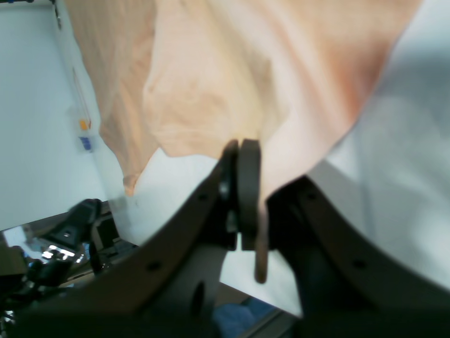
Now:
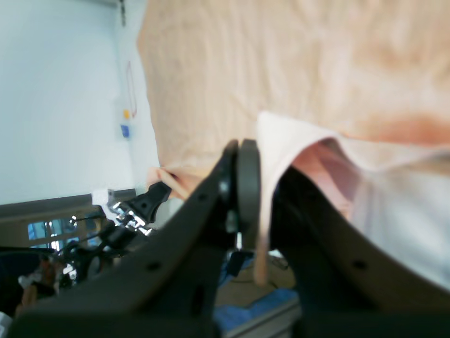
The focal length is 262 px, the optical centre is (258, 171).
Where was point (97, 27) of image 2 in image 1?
[34, 33]
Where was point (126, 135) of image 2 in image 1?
[88, 147]
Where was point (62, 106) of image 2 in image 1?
[10, 126]
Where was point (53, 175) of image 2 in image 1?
[14, 201]
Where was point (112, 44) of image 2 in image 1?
[55, 49]
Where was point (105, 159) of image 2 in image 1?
[69, 175]
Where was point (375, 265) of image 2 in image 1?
on the gripper
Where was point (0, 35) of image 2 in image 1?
out of view
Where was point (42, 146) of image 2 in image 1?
out of view
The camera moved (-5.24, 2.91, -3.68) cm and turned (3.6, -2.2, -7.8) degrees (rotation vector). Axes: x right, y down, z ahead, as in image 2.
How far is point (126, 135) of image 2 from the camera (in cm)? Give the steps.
Same point in image 1: (88, 147)
Lens distortion: small
Without the rotation = (88, 147) rotated by (-3.6, 2.2, 7.8) degrees = (106, 142)
Disparity in x = 106 - 126 = -20 px
Pixels from centre = 106 - 258 = -152 px
Depth = (focal length * move right - pixels from centre * move ahead) / disparity = (262 * (-5.24) - (-152) * (-3.68)) / (-20) = (-1372.88 - 559.36) / (-20) = -1932.24 / (-20) = 96.6 cm
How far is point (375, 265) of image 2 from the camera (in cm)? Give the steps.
Same point in image 1: it moves with the camera, so can't triangulate
Estimated depth ≈ 5.8 cm
